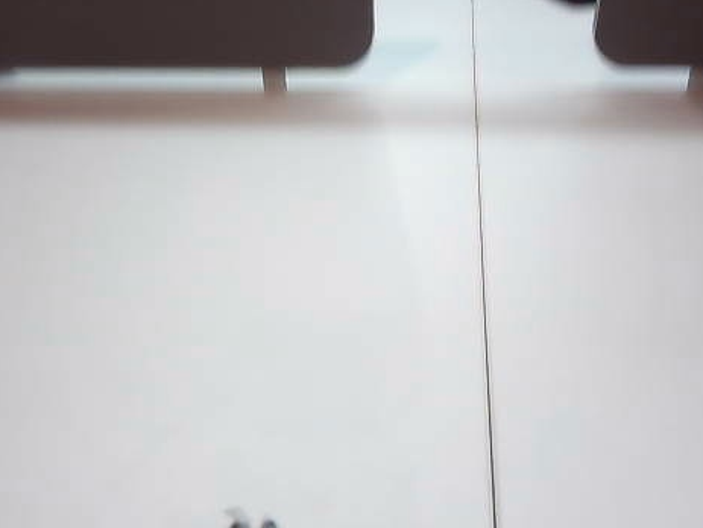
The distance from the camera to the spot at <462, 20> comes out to 35.9 in.
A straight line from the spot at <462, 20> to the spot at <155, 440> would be 30.4 in long.
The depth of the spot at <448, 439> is 11.3 in.
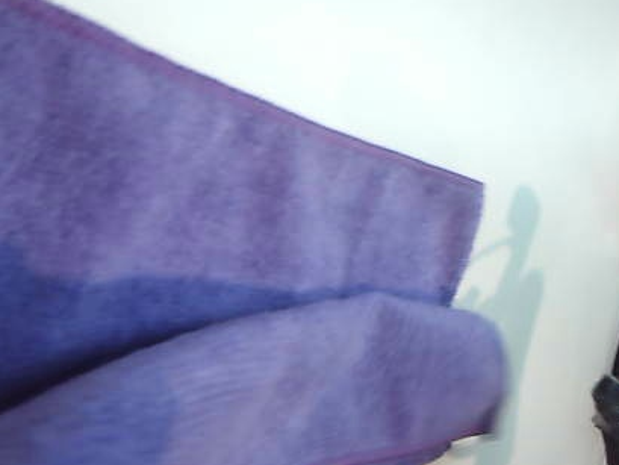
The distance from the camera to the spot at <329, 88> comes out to 9.1 in.
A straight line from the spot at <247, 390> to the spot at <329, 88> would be 4.0 in long.
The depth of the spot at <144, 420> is 6.4 in.
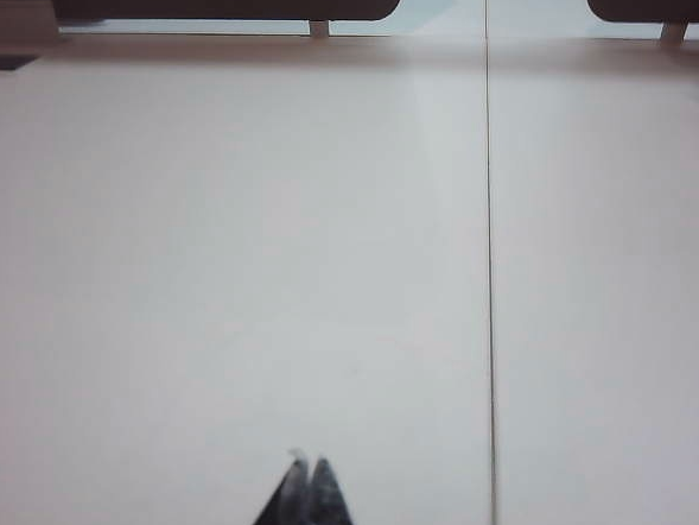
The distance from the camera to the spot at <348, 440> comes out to 8.8 in.
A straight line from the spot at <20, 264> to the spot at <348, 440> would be 9.2 in long.
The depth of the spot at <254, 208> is 14.3 in.
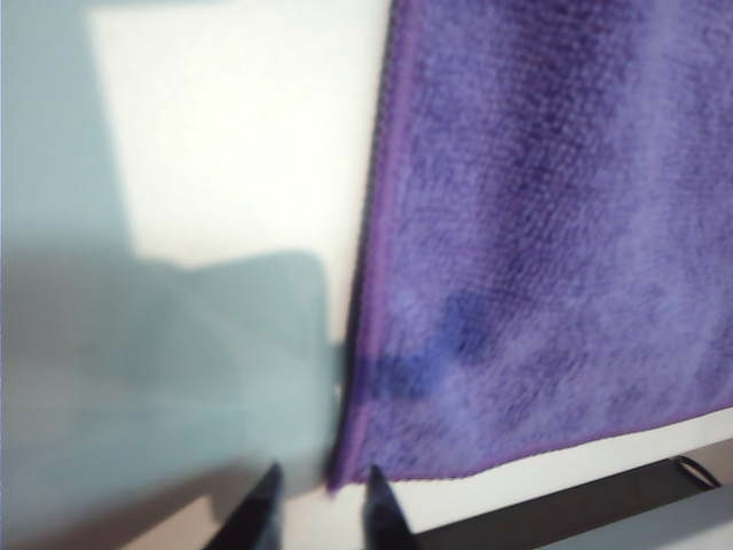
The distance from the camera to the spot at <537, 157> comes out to 4.1 in.
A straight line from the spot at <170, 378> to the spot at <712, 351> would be 6.4 in long.
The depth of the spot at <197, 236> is 3.5 in.
